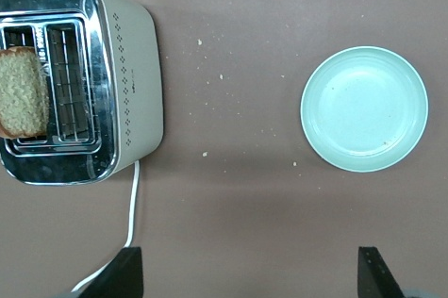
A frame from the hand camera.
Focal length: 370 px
**Question:** Which way, left or right, should the bread slice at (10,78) be dragged across the image to reach the toaster?
Options: right | left
**Answer:** right

**Question:** Should the gripper go up or down in the frame to approach the bread slice?
Options: up | down
**Answer:** up

